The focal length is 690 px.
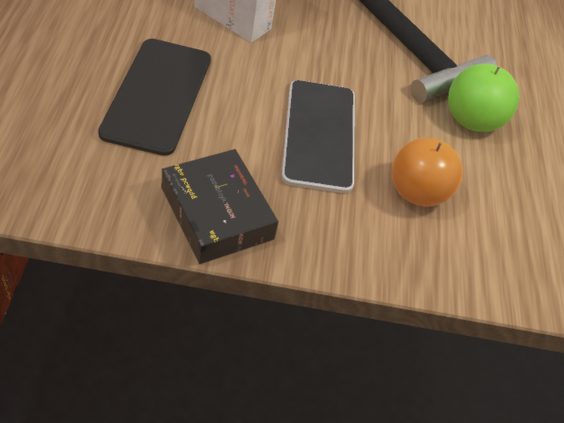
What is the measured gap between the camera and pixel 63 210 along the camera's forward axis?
0.62m

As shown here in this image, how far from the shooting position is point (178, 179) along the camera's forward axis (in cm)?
62.1

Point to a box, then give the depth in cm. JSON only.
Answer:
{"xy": [218, 205], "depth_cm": 60.9}

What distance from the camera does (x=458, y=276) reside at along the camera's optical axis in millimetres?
637

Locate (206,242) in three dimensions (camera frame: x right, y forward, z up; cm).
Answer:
(-6.4, 58.3, -2.7)

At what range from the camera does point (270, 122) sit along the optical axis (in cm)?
72.4

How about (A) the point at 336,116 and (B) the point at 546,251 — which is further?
(A) the point at 336,116

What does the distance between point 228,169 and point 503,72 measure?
1.032 ft

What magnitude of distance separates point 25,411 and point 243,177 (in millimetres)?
904

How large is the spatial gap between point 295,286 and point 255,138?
17.8 cm

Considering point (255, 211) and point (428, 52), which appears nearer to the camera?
point (255, 211)

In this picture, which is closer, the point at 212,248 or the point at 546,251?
the point at 212,248

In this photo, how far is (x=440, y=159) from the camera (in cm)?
64.0

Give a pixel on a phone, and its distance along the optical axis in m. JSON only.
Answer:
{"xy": [155, 98], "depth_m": 0.709}

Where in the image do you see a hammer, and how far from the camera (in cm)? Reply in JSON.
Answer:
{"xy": [422, 52], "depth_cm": 80.4}

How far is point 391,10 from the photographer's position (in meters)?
0.83

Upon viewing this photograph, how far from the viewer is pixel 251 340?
146.0cm

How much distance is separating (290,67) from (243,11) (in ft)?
0.27

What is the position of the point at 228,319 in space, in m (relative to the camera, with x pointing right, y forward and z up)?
(-0.115, 1.483, -0.233)

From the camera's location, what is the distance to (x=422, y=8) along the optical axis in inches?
35.05
